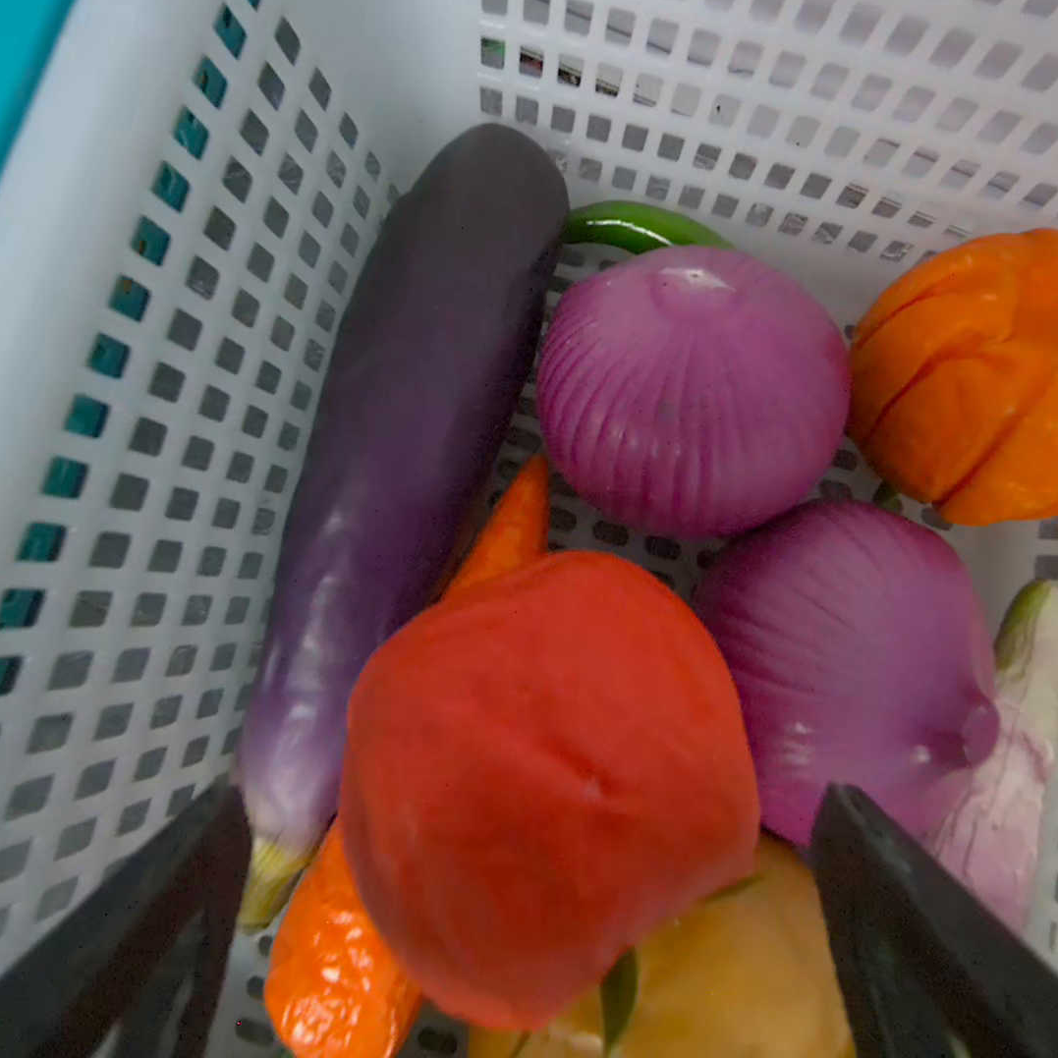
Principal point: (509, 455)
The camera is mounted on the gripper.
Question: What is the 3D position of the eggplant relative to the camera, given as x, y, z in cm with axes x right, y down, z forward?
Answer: -2.4, 0.1, 15.9

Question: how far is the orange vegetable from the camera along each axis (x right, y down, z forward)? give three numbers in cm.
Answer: 10.9, -1.3, 14.5

